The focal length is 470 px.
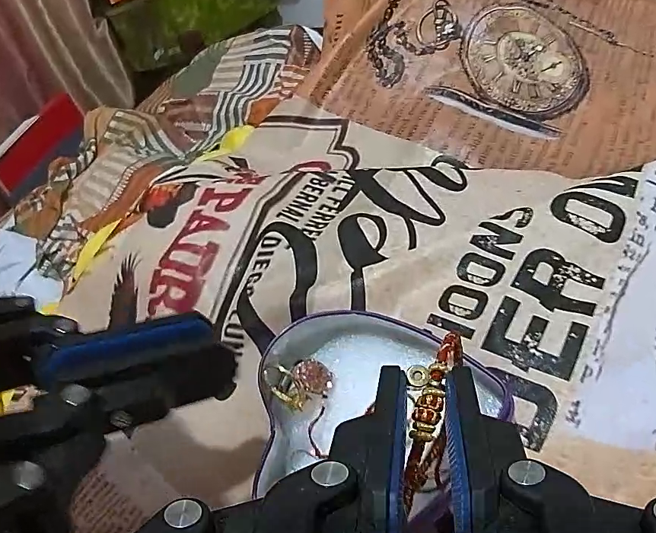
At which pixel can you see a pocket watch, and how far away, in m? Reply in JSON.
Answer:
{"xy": [520, 56], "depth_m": 0.392}

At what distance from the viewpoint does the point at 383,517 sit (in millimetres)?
71

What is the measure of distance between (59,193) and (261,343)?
728 mm

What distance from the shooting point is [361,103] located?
16.58 inches

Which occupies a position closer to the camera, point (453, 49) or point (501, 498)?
point (501, 498)

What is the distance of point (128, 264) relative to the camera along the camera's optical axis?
0.965 feet

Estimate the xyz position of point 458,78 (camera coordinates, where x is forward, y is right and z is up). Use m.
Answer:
(0.393, 0.114, 0.172)

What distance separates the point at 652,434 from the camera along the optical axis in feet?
0.46

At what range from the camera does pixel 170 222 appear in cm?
29.9

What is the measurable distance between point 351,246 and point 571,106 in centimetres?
27.4

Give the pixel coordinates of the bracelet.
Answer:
[429,417]

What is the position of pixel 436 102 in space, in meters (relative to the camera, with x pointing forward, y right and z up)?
(0.393, 0.093, 0.147)

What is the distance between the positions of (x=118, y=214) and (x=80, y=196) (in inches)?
4.88

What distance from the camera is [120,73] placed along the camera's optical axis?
1.54 m

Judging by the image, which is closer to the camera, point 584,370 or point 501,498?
point 501,498

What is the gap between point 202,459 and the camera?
0.21 meters

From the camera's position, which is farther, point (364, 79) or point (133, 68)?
point (133, 68)

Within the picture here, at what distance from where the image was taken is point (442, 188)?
0.31 meters

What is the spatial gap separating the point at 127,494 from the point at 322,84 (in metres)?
0.38
